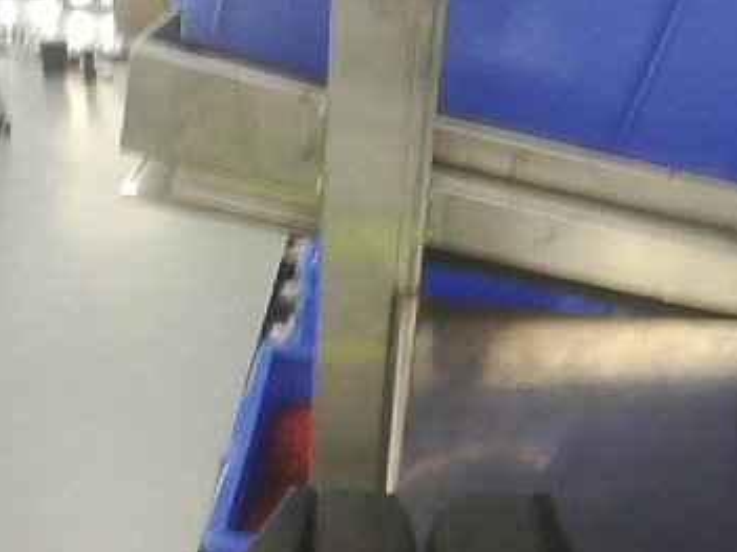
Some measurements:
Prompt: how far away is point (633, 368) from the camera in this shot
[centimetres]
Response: Estimated at 57.4 centimetres.

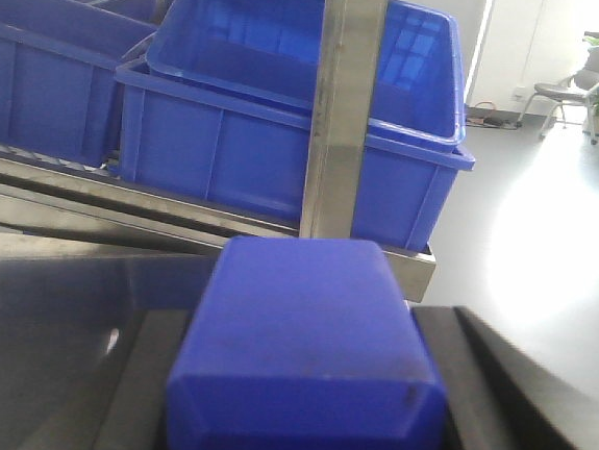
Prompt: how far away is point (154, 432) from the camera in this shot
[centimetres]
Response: Estimated at 7.6 centimetres.

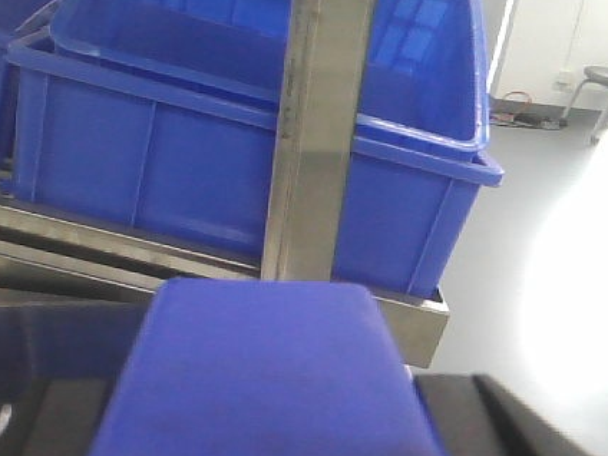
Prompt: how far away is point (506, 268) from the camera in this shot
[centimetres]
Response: Estimated at 267.2 centimetres.

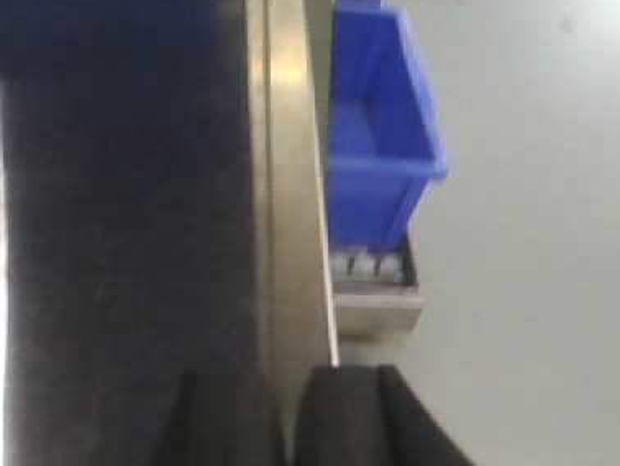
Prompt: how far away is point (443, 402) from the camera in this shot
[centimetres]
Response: Estimated at 123.5 centimetres.

